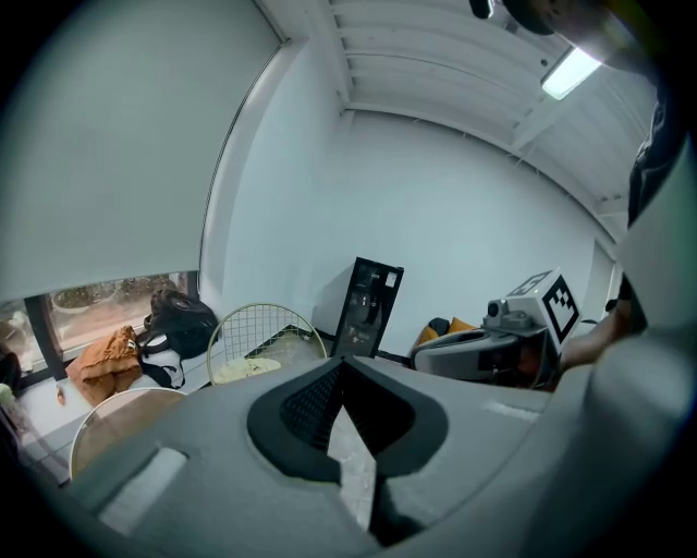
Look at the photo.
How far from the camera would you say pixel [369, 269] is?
That's 1277 mm.

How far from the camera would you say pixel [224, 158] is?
That's 703 mm.

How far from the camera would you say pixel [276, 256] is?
That's 1241 mm.

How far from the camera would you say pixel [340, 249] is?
That's 1717 mm.

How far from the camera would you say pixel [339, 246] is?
That's 1716 mm.

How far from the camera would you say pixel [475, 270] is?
That's 1522 mm.

